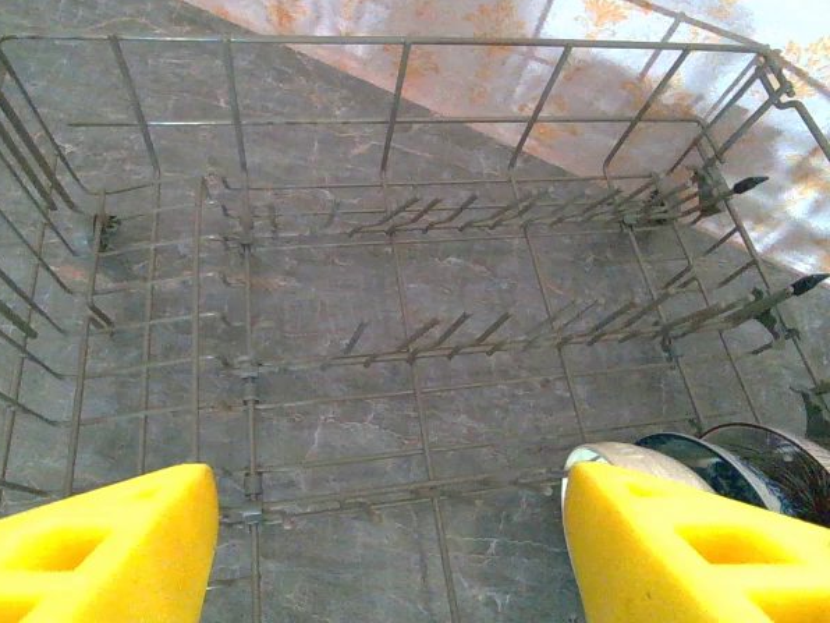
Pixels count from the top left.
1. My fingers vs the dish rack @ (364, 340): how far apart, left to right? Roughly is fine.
2 centimeters left.
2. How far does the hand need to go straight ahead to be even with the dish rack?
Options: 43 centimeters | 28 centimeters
28 centimeters
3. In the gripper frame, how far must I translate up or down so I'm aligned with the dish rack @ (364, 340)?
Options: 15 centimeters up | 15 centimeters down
15 centimeters down
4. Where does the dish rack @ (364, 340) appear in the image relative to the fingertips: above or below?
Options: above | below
above
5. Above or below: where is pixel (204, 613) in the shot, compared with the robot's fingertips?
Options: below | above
below
